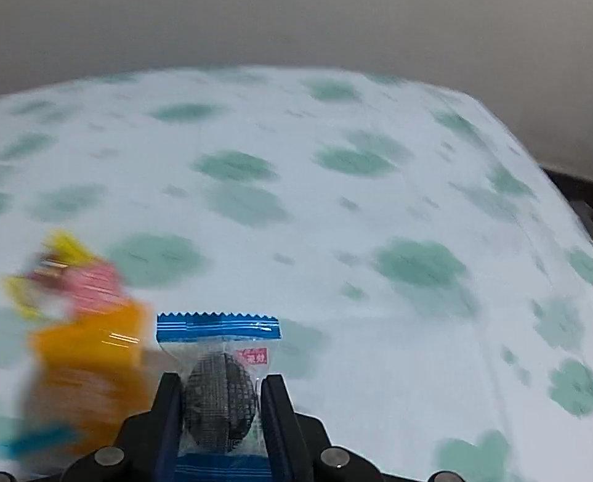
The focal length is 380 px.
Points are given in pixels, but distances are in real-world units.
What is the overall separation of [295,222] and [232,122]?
0.532ft

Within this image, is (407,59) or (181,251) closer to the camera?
(181,251)

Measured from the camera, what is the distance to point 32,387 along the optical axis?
16.9 centimetres

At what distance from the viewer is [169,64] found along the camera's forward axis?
1.055m

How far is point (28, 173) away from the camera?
306 mm

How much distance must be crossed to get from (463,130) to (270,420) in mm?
466

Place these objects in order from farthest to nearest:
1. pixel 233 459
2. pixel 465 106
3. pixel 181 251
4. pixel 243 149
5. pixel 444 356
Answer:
pixel 465 106 → pixel 243 149 → pixel 181 251 → pixel 444 356 → pixel 233 459

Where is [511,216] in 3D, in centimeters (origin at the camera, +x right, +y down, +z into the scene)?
(21.8, -3.0, 33.7)

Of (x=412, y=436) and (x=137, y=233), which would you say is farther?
(x=137, y=233)

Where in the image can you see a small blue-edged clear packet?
[218,330]

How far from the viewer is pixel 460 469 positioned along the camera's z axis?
172 millimetres

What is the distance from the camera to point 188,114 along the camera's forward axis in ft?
1.291

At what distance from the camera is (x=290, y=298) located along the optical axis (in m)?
0.239

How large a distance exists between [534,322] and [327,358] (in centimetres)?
17.6

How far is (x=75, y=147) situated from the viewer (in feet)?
1.119

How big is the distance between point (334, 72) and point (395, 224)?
1.081 ft

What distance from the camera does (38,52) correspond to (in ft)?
2.987

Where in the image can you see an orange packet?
(89, 363)

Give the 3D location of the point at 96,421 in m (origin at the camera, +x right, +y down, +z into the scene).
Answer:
(-0.103, 0.096, 0.164)
